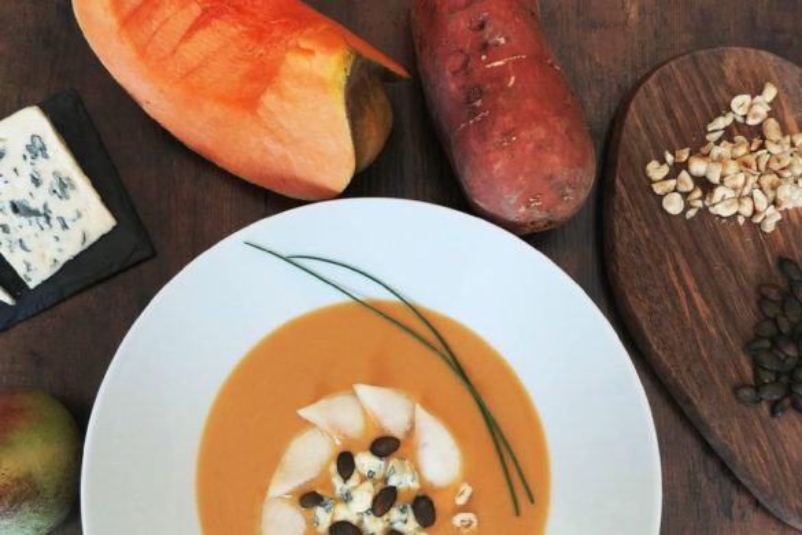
For the pear @ (436, 450), the width is 18 mm.
The true length of the pear @ (436, 450), not its pixel size, is 38 mm.
End to end, the green chive garnish @ (440, 351) spans about 174 mm.
The green chive garnish @ (440, 351) lies at roughly 550 mm from the camera.
